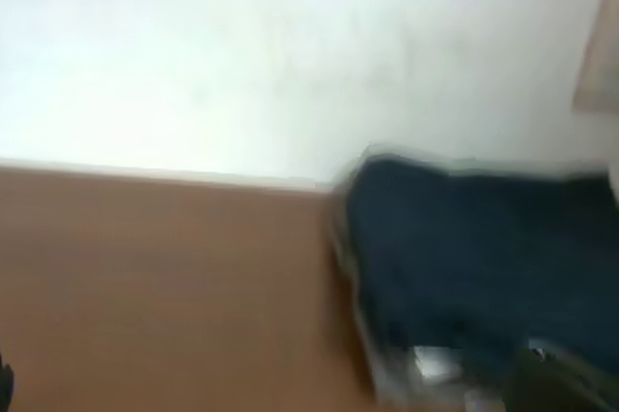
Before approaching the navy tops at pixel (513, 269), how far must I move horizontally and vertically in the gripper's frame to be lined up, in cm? Right 19.2 cm and down 16.9 cm.
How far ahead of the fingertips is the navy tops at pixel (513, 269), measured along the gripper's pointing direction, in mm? 270 mm.
